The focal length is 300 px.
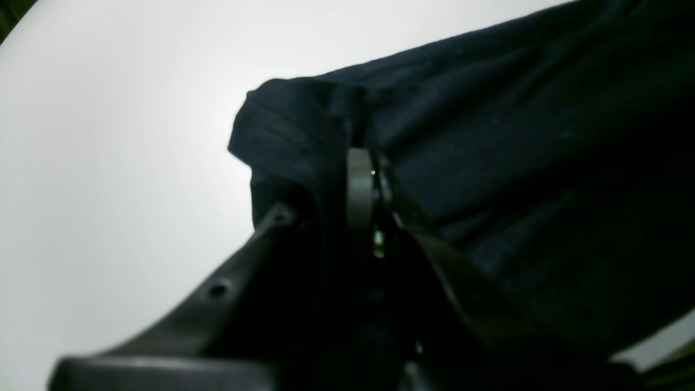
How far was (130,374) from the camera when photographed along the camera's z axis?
0.039 m
